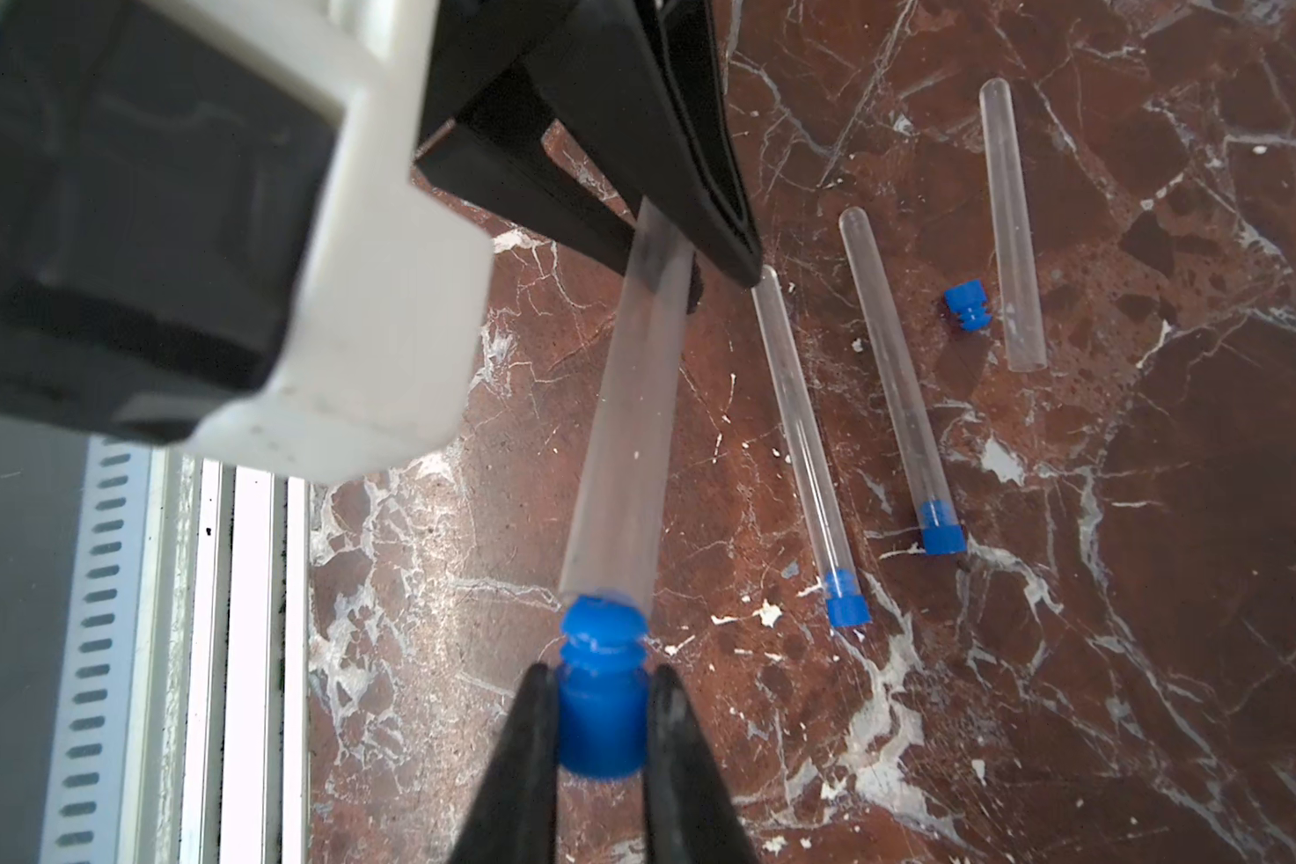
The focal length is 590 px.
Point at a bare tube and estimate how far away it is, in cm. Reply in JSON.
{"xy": [1013, 220], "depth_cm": 29.5}
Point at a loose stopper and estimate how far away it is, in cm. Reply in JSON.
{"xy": [964, 302], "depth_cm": 28.2}
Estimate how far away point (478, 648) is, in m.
0.28
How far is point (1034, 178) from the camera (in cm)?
30.8
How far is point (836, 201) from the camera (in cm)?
31.9
